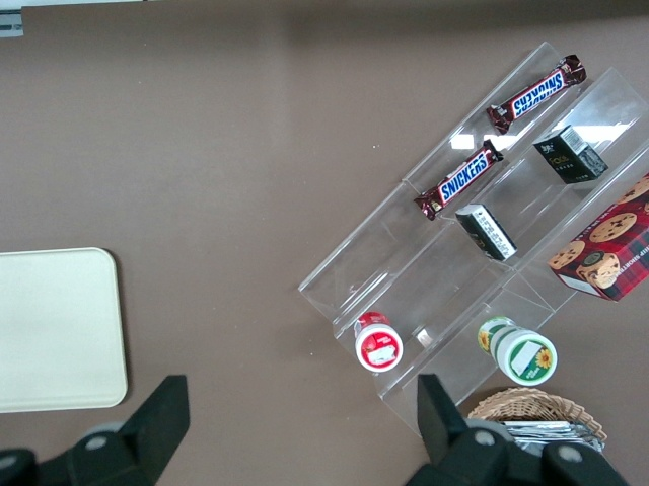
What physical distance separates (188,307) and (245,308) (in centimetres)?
8.9

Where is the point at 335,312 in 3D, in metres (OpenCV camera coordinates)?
(0.007, 0.112, 0.624)

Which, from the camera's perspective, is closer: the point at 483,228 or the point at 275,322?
the point at 483,228

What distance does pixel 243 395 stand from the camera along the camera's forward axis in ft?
2.084

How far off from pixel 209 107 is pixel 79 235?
27.5 cm

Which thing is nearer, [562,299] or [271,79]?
[562,299]

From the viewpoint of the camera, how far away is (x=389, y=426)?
64.3 cm

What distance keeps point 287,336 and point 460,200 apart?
334 millimetres

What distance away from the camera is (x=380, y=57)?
0.600m

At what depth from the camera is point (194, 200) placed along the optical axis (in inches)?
24.03

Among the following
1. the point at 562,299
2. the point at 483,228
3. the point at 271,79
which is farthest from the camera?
the point at 271,79

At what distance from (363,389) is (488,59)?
0.540 metres

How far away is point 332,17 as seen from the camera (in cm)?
59.3

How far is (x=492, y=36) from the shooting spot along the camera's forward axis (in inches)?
23.63

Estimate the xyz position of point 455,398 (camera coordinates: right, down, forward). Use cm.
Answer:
(16.7, 21.2, 54.0)

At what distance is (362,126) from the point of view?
607 millimetres

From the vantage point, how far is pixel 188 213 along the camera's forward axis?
61.2 cm
